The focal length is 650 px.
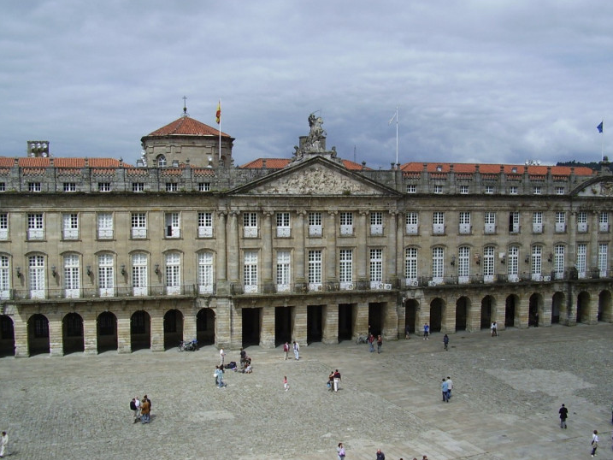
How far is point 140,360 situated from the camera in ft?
146

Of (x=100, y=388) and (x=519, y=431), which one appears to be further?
(x=100, y=388)

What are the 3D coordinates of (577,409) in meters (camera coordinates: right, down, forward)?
(14.45, 9.55, 34.91)

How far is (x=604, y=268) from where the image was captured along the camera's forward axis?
194 feet

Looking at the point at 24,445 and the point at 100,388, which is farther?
the point at 100,388

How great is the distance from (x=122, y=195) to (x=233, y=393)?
16980 mm

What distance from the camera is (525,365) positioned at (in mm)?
43626

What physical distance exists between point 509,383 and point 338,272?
51.2 feet

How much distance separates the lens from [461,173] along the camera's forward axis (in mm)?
54116

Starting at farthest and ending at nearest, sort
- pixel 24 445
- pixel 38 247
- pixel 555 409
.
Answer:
1. pixel 38 247
2. pixel 555 409
3. pixel 24 445

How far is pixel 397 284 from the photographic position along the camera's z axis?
168ft

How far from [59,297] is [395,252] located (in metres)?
24.9

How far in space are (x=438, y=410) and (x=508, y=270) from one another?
79.0 ft

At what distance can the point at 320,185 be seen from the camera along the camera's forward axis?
49.2 meters

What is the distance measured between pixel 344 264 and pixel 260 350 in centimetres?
921

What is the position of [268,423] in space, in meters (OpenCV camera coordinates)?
(-1.90, 9.58, 32.44)

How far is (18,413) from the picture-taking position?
3359cm

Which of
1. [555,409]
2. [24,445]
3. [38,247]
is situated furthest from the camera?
[38,247]

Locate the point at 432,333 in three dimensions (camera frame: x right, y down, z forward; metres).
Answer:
(10.50, 8.61, 54.73)

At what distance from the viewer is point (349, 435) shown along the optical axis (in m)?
30.9

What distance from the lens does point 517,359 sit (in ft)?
148

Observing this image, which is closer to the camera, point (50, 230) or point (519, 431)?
point (519, 431)

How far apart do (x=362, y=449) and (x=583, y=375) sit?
1923 centimetres
